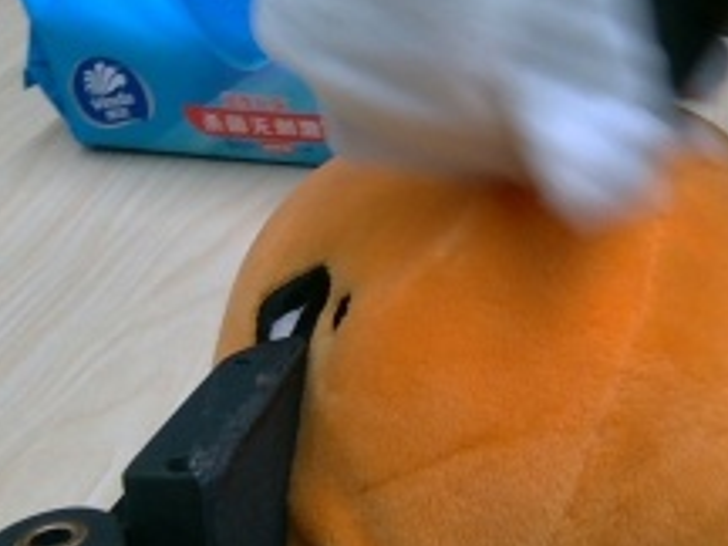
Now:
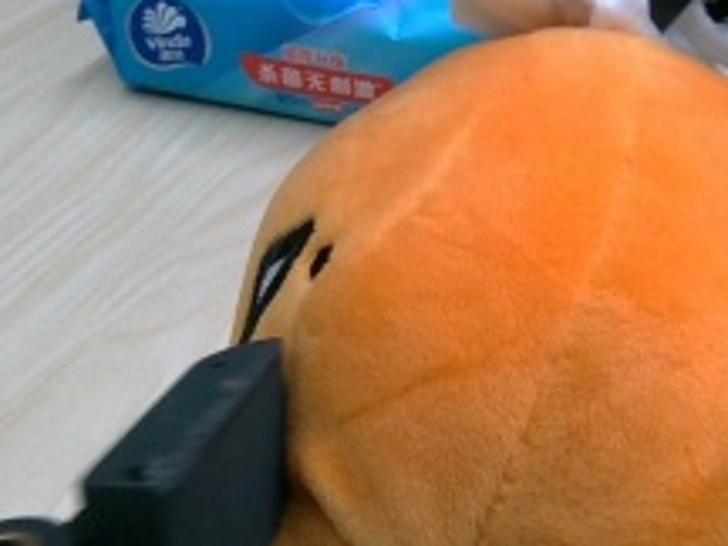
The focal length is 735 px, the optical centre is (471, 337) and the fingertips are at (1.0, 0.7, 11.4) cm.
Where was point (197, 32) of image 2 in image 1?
[137, 88]
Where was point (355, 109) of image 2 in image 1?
[314, 151]
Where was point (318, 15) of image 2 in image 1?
[251, 60]
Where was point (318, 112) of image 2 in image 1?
[269, 154]
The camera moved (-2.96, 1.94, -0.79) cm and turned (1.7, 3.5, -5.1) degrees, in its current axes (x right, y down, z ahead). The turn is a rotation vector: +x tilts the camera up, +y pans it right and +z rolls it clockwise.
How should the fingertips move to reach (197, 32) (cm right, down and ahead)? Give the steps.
Match in image 1: (137, 88)
Lens distortion: small
With the camera's turn undone = (137, 88) rotated by (-1.7, -3.5, 5.1) degrees = (108, 74)
Shift in x = 108 − 197 = -89 px
Pixels from centre = 108 − 471 = -363 px
Depth = (focal length × move right − pixels from centre × move ahead) / shift = (735 × (-2.96) − (-363) × (-0.79)) / (-89) = (-2175.6 − 286.77) / (-89) = -2462.37 / (-89) = 27.7 cm
Right of the camera ≈ -10.5 cm
Down from the camera ≈ -11.7 cm
From the fingertips = (right, down, depth) − fingertips = (-10.5, -11.7, 27.7) − (1.0, 0.7, 11.4) = (-11.5, -12.4, 16.3) cm
Would closing now pinch that exact spot? no
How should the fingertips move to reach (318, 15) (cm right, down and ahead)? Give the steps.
Match in image 1: (251, 60)
Lens distortion: small
With the camera's turn undone = (251, 60) rotated by (-1.7, -3.5, 5.1) degrees = (229, 59)
Shift in x = 229 − 318 = -89 px
Pixels from centre = 229 − 471 = -242 px
Depth = (focal length × move right − pixels from centre × move ahead) / shift = (735 × (-2.96) − (-242) × (-0.79)) / (-89) = (-2175.6 − 191.18) / (-89) = -2366.78 / (-89) = 26.6 cm
Right of the camera ≈ -5.6 cm
Down from the camera ≈ -11.8 cm
From the fingertips = (right, down, depth) − fingertips = (-5.6, -11.8, 26.6) − (1.0, 0.7, 11.4) = (-6.6, -12.5, 15.2) cm
Would closing now pinch that exact spot? no
